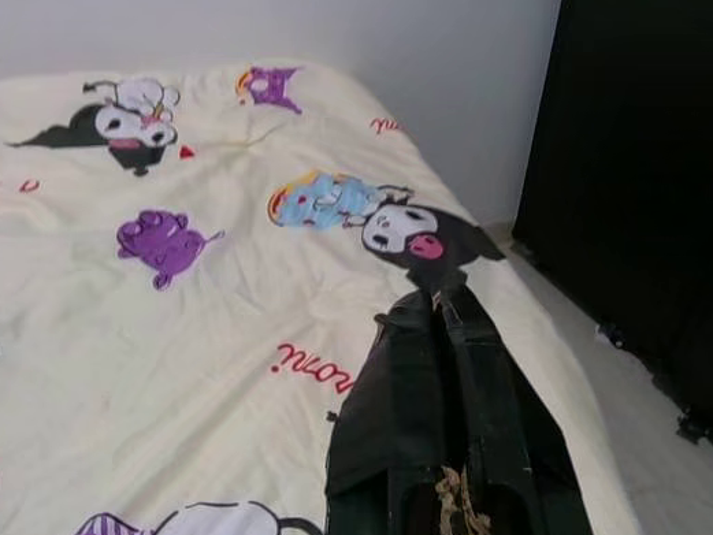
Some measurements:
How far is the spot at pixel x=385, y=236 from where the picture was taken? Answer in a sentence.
That's 628 mm.
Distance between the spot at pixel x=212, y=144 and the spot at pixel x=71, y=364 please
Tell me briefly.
388 mm
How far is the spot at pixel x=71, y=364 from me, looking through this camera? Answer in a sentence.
I'd say 485 mm.
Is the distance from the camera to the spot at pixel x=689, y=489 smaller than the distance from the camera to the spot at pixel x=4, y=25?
Nope
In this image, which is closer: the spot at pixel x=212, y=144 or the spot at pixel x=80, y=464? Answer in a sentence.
The spot at pixel x=80, y=464 is nearer the lens.
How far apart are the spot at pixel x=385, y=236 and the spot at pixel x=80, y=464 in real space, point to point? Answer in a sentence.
It's about 364 mm.
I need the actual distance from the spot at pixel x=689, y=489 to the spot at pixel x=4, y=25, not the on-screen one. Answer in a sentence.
I'd say 1324 mm.
